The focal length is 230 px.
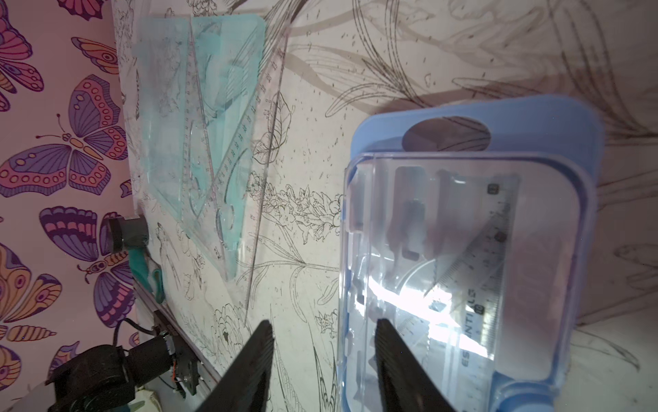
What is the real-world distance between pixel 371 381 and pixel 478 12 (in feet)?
0.642

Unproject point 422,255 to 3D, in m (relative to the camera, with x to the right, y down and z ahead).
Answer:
(0.052, 0.026, 0.120)

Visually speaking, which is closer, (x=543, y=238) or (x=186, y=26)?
(x=543, y=238)

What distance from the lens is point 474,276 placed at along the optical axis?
0.351 ft

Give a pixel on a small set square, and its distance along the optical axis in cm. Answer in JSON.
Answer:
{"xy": [473, 250], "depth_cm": 10.6}

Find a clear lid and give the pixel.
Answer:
(445, 220)

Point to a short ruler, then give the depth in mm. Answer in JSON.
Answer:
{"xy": [494, 303], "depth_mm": 102}

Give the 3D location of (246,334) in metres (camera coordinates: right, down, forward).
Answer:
(-0.092, 0.149, 0.279)

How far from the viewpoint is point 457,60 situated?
11.5 centimetres

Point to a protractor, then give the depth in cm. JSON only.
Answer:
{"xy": [416, 275], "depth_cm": 12.3}

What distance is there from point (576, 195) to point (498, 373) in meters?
0.077

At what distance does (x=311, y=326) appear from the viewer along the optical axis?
0.670ft

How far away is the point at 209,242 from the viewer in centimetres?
31.2

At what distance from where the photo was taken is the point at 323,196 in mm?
179

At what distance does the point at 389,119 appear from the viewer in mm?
126

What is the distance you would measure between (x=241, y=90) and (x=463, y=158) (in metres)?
0.211

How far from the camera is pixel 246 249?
255 mm

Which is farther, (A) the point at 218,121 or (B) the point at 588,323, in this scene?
(A) the point at 218,121

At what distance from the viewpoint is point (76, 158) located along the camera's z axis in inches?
21.38

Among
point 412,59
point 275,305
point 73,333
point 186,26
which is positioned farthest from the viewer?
point 73,333

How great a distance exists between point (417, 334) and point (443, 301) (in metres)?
0.025
